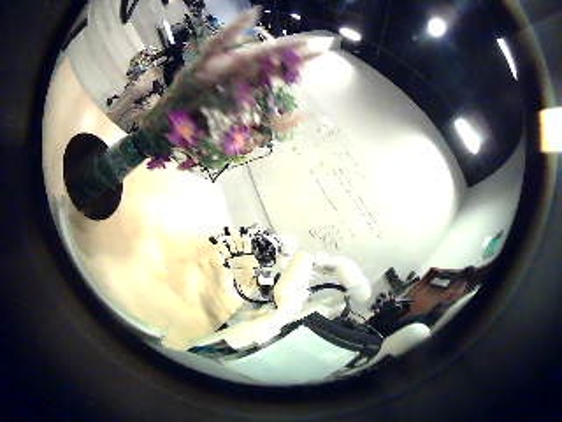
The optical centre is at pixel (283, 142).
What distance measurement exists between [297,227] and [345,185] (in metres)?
0.599

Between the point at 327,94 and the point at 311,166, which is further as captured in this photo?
the point at 327,94

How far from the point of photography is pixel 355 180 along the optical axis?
1.192m

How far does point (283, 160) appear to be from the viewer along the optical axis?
1.431 metres

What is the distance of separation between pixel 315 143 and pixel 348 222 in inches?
34.67

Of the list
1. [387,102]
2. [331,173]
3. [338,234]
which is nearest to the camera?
[338,234]

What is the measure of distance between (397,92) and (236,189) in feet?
9.460

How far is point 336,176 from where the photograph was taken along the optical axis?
4.083ft

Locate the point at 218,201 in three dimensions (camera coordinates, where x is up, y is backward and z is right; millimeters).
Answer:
(-413, -830, -452)

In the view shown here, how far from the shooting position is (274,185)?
51.55 inches

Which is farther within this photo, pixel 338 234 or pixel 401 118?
pixel 401 118

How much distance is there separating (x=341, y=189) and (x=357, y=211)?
26.7cm

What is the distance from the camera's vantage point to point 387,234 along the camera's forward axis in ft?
2.825

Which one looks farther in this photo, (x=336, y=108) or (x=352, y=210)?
(x=336, y=108)

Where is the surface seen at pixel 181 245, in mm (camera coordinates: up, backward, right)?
(-395, -340, -390)

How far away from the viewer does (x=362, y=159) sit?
1287 millimetres

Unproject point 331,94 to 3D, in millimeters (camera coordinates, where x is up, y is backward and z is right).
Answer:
(725, -1859, 718)

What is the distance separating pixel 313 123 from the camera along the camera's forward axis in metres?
1.616

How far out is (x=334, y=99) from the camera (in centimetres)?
179.2

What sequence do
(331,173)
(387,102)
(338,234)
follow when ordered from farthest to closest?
1. (387,102)
2. (331,173)
3. (338,234)

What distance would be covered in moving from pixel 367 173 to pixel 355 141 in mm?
387

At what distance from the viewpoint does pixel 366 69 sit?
213.4 cm

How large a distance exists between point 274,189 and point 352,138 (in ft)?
3.394
